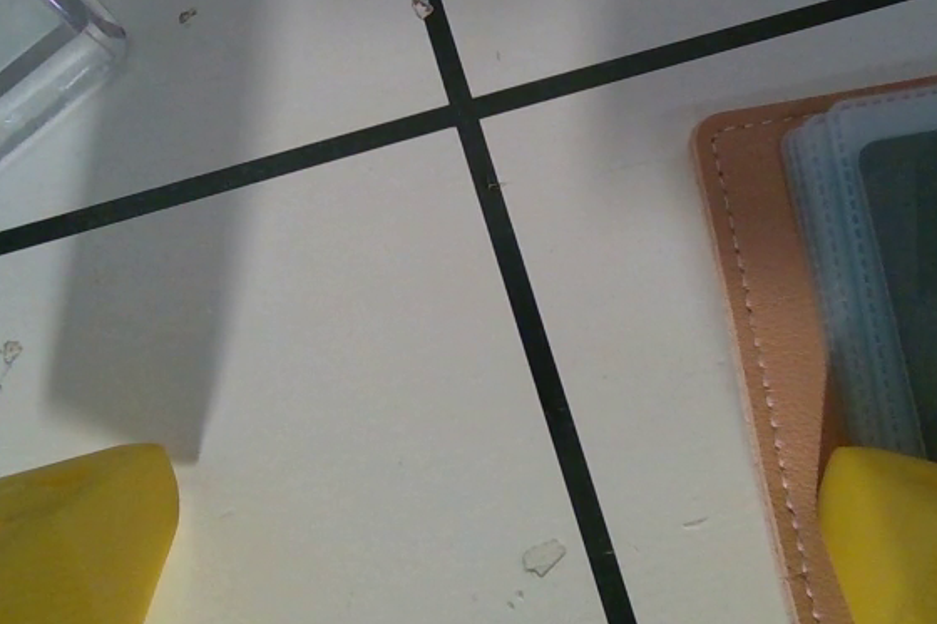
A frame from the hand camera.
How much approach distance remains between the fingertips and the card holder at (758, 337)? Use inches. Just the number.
0.6
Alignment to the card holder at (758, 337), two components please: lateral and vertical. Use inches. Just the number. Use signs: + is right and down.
(1.6, -0.6)
